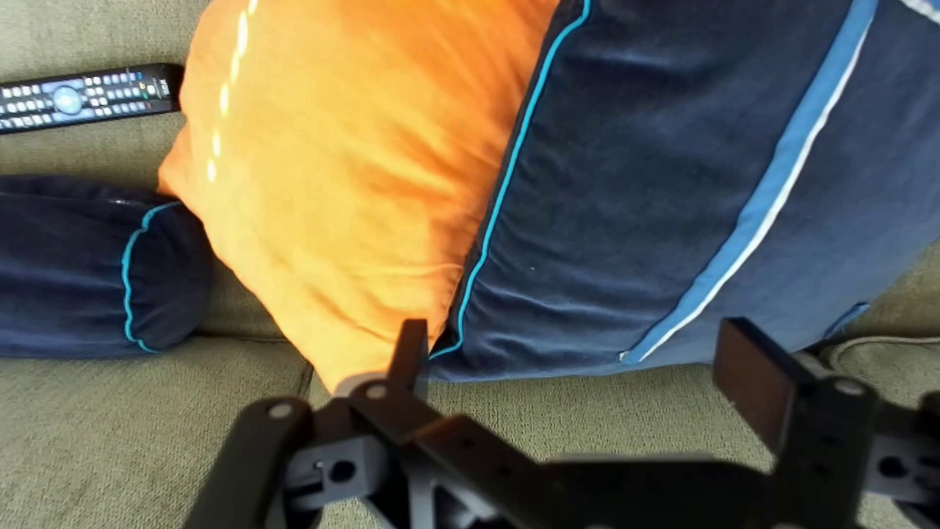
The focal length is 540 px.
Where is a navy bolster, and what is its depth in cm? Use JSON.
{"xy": [89, 272], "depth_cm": 48.9}
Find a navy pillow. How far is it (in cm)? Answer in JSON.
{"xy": [646, 162], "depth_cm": 26.8}
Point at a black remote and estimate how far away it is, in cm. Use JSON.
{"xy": [81, 99], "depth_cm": 54.9}
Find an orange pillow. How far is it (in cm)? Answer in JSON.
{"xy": [330, 169], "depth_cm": 37.6}
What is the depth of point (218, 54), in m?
0.429
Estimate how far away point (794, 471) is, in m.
0.083
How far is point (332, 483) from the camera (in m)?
0.113
